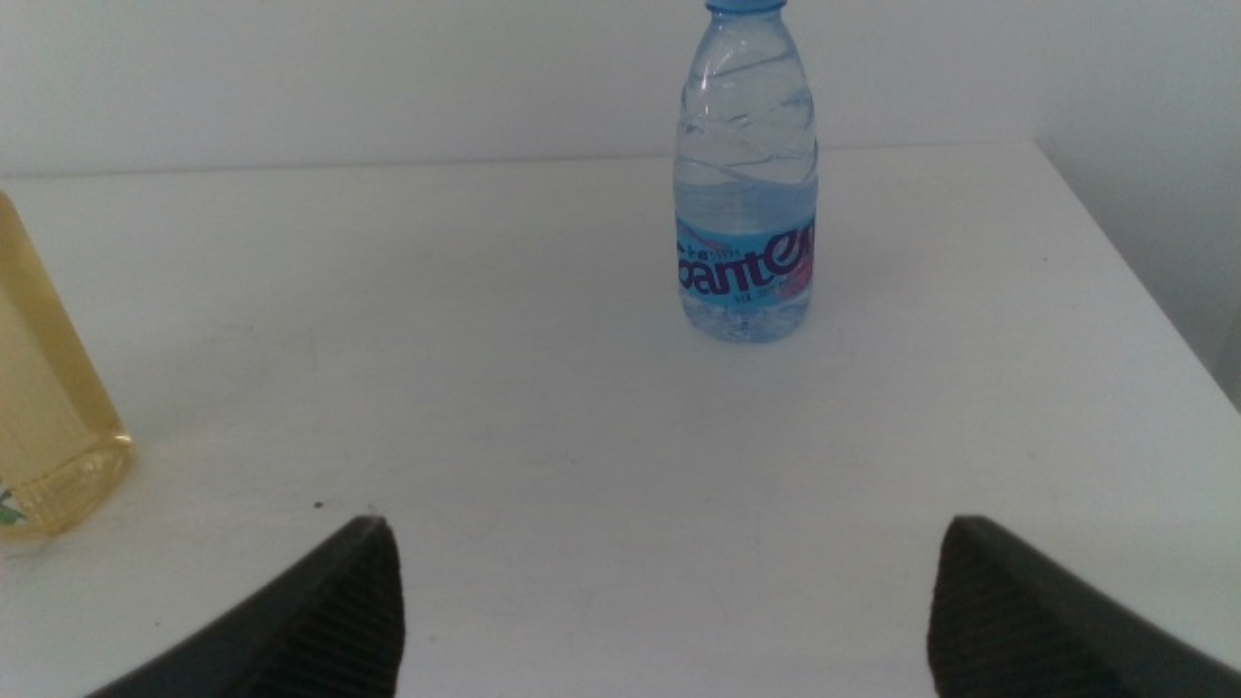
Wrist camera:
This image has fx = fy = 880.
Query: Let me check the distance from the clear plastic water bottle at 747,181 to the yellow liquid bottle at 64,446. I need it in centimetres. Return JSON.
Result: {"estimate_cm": 29.1}
